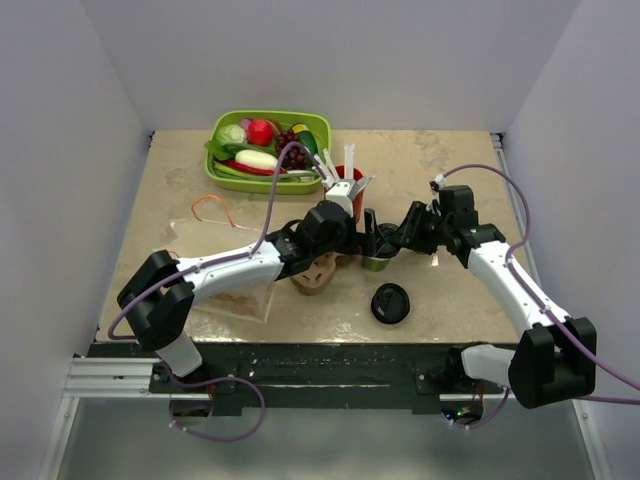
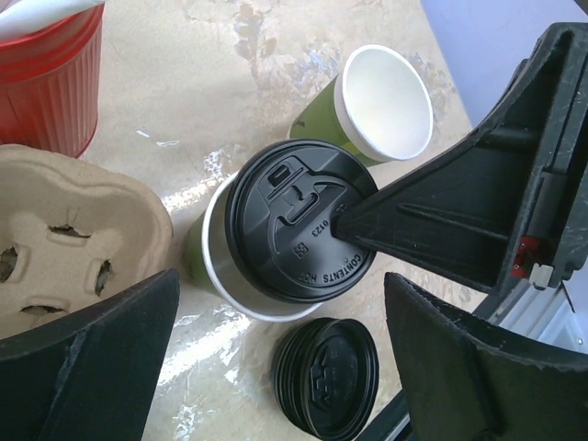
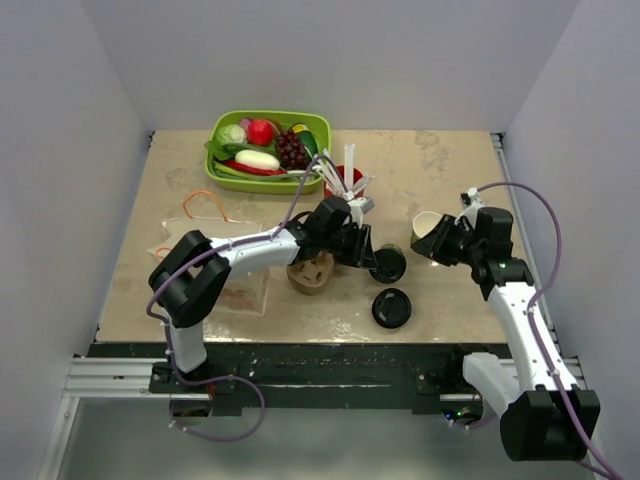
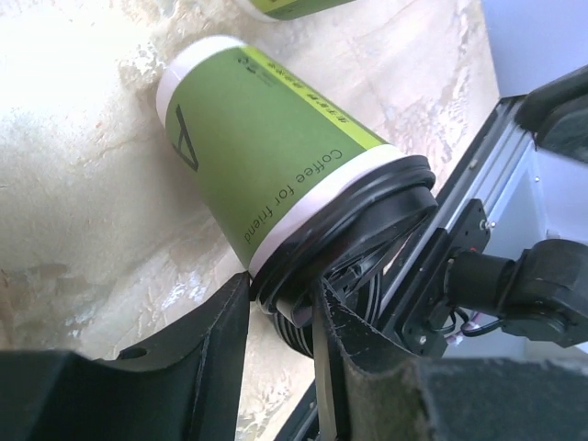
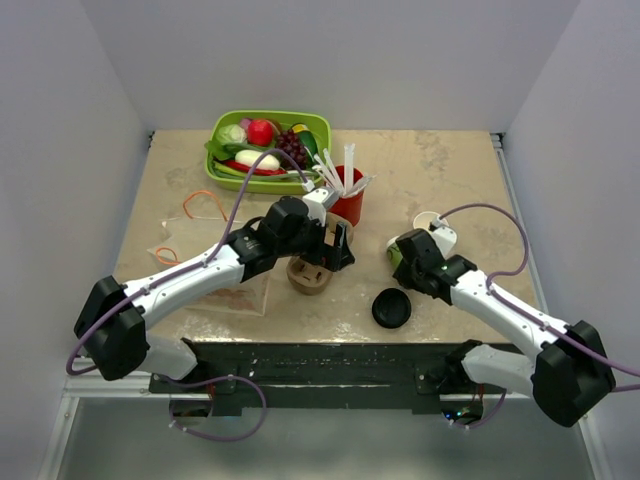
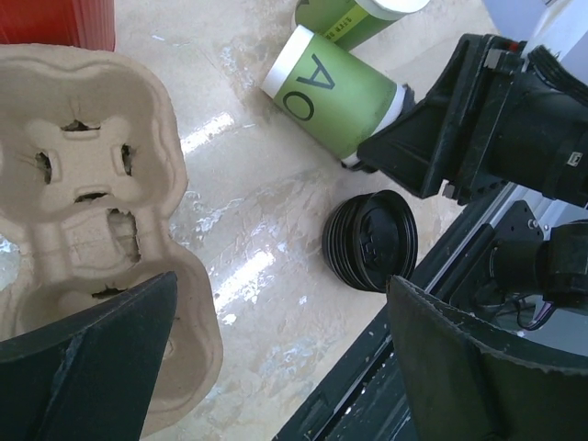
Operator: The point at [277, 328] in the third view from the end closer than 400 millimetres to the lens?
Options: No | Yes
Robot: Yes
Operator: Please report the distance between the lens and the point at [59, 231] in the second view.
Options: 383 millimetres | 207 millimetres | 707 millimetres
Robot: 207 millimetres
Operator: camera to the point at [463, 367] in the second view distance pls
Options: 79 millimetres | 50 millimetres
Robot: 79 millimetres
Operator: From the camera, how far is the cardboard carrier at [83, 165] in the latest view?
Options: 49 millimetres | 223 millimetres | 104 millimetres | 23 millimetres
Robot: 223 millimetres
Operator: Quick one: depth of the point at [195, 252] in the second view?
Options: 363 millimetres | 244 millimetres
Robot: 244 millimetres
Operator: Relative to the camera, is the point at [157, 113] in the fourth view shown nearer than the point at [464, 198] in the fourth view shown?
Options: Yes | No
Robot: Yes
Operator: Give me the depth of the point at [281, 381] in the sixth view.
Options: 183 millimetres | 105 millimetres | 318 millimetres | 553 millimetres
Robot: 318 millimetres
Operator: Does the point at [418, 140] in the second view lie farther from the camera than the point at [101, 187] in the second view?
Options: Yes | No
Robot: Yes
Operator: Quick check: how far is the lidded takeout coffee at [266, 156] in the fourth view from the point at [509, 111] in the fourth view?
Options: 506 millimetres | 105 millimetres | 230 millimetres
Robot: 506 millimetres
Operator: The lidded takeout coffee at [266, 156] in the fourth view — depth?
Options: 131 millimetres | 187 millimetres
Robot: 131 millimetres
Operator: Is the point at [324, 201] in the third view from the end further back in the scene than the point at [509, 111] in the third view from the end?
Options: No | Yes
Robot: No
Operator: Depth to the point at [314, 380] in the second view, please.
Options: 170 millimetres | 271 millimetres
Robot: 271 millimetres
